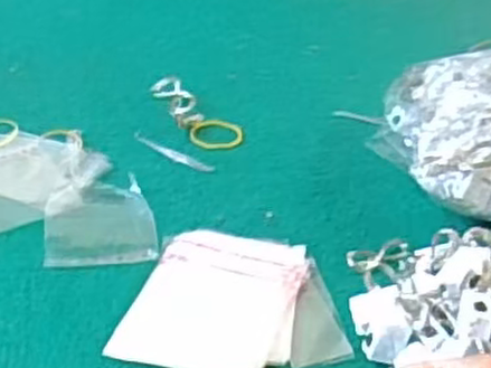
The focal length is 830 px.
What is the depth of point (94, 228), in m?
0.518
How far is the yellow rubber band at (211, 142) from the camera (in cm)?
60.7
